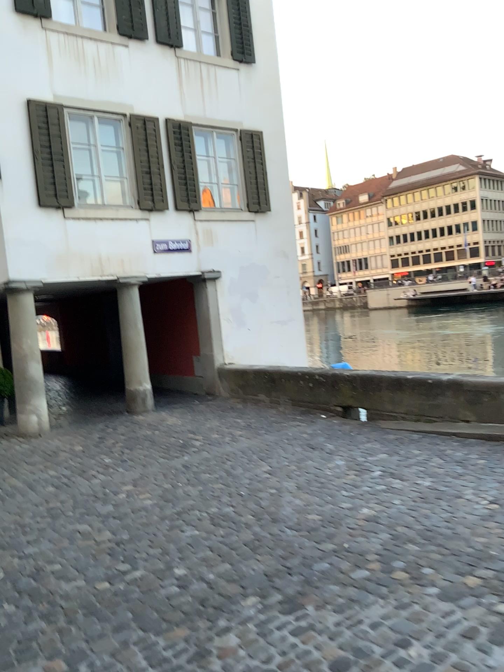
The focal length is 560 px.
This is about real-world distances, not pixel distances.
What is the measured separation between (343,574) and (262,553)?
56 centimetres

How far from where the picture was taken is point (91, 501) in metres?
4.72

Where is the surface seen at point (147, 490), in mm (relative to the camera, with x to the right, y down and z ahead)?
(-900, 1406, 4832)

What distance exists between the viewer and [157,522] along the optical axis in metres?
4.10

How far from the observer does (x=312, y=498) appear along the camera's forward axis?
14.1ft

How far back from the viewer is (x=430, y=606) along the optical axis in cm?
267

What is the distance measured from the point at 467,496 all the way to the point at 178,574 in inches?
87.1

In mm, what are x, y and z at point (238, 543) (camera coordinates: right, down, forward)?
(-77, 1385, 3596)

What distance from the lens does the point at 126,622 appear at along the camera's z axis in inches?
109

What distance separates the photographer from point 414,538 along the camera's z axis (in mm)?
3461

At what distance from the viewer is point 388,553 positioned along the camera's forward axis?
3270 millimetres

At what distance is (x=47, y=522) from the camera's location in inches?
170

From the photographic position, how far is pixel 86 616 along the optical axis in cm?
285

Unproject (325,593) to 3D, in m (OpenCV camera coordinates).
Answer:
(0.39, 1.37, 2.88)
